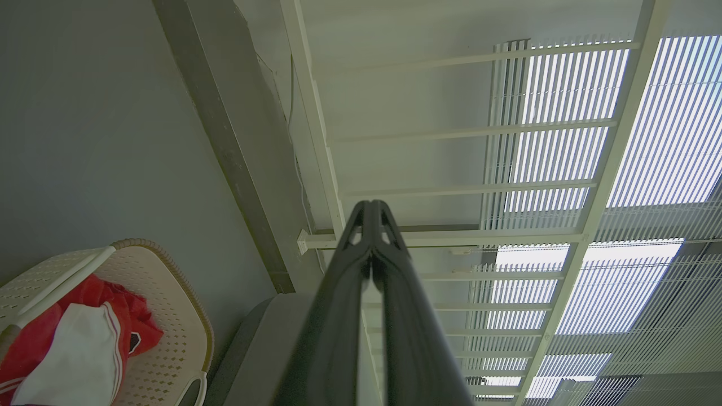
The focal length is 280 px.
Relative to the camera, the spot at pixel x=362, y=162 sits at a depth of 1103 millimeters.
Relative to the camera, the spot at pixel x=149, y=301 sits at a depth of 445 millimeters.
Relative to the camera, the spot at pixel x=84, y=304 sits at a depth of 346 millimeters.
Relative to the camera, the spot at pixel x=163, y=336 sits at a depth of 467 millimeters.
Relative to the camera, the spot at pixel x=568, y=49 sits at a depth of 794 millimeters.
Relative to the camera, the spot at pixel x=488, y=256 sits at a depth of 1105 millimeters.
